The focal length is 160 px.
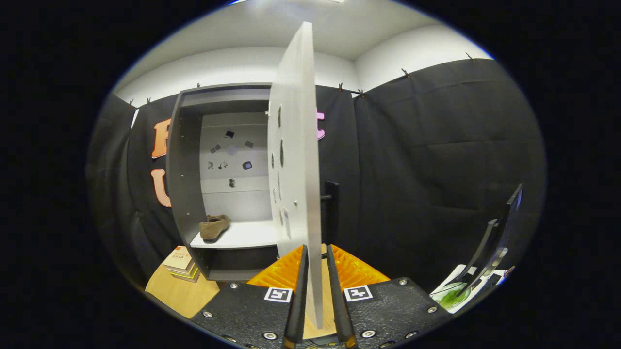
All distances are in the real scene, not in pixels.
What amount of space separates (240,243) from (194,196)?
12.01 inches

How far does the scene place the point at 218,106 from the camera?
0.46 meters

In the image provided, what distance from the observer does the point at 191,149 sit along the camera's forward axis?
19.31 inches

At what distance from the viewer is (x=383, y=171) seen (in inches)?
36.15

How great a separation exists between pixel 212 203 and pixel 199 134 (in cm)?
37.5

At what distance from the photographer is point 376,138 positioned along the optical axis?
36.90 inches

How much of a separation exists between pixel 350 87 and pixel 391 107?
1.766 ft

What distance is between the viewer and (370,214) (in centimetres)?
102.3

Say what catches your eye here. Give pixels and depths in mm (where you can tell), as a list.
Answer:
- shoe cabinet [194, 169]: 524 mm
- shelf [242, 235]: 495 mm
- open cabinet door [296, 145]

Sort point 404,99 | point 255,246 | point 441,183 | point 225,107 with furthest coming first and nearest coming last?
point 404,99 > point 441,183 > point 225,107 > point 255,246

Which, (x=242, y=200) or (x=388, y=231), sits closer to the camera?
(x=242, y=200)

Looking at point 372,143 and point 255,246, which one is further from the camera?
point 372,143

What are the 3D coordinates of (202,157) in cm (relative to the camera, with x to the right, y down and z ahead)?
(-52.0, -12.5, 59.3)

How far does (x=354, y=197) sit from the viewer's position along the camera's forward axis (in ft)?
3.50

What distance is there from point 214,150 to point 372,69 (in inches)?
53.51

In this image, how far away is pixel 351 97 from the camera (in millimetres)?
1040

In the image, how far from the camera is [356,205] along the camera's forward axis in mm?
1076

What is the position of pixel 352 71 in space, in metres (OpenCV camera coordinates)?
(0.351, -1.177, 1.119)
